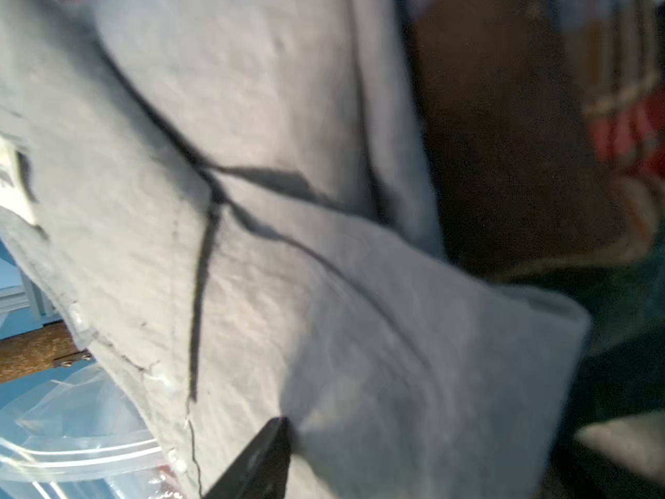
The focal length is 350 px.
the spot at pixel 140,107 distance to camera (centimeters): 8.2
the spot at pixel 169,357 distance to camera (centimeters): 13.7
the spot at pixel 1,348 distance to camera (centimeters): 54.8
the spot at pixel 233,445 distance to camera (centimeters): 13.4
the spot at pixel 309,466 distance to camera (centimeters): 9.6
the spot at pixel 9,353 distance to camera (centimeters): 55.1
